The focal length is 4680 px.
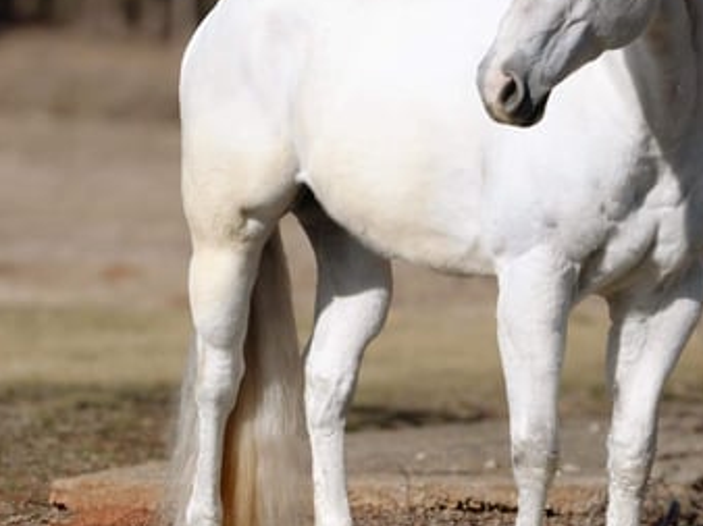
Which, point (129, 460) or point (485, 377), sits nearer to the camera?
point (129, 460)

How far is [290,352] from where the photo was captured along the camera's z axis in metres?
15.6

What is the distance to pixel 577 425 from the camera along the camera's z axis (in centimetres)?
2241

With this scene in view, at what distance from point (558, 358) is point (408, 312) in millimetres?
18294

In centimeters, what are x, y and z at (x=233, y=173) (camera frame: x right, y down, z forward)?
(-37, -28, 1486)

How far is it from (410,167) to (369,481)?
4773mm

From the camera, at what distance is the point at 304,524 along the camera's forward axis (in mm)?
15858

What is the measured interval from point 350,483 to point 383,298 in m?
3.08

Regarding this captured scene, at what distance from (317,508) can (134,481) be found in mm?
2832

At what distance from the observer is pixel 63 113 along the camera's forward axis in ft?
178

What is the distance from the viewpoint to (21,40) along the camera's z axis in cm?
6437

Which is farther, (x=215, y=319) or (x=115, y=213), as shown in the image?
(x=115, y=213)

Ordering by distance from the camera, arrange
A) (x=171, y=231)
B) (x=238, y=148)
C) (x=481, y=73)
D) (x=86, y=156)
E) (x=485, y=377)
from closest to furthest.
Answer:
(x=481, y=73) < (x=238, y=148) < (x=485, y=377) < (x=171, y=231) < (x=86, y=156)

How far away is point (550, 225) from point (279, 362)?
9.31 feet

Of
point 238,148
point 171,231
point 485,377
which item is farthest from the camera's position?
point 171,231

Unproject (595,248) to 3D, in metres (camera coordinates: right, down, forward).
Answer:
(0.68, -0.04, 13.00)

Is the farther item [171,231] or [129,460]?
[171,231]

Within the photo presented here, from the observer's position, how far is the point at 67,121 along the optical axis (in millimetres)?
52284

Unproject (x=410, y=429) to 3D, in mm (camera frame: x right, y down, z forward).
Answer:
(279, 783, 22043)

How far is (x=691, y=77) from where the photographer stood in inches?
507

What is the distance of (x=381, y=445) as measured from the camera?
20419 millimetres

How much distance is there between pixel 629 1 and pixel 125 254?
76.4ft

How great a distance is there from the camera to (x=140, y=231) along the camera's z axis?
37.7 meters
